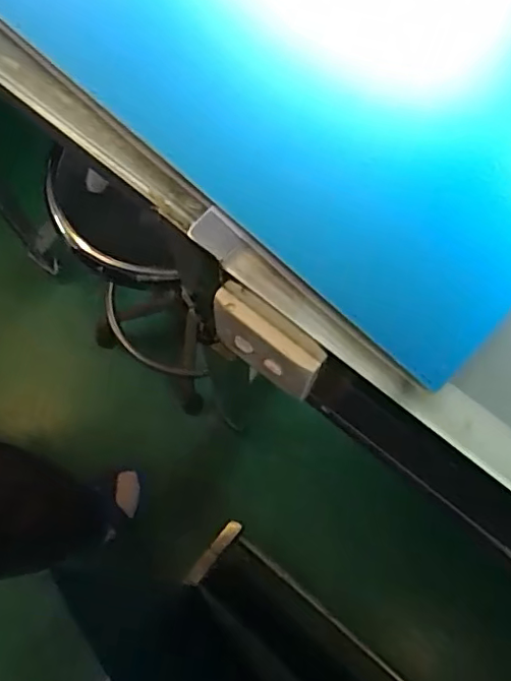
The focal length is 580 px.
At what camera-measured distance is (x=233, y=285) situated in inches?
15.68

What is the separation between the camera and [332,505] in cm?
106.3

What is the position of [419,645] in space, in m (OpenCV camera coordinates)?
(0.321, 0.597, 1.132)

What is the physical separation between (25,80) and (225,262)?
0.661 feet

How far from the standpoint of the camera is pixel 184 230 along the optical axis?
385 millimetres

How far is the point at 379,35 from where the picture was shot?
0.741 meters

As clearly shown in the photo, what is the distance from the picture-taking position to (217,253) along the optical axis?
368 mm

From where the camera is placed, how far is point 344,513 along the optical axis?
1052mm

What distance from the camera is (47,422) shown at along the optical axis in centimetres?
128.5

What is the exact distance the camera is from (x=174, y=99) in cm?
97.8

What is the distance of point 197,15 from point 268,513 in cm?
86.1

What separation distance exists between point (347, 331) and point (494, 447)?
107 mm

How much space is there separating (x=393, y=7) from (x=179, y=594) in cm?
81.6

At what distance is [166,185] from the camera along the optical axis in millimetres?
385

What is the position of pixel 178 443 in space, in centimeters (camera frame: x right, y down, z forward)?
(-15.8, 21.4, 120.7)

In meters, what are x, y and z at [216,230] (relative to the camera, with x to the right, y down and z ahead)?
(-0.025, -0.071, 0.375)
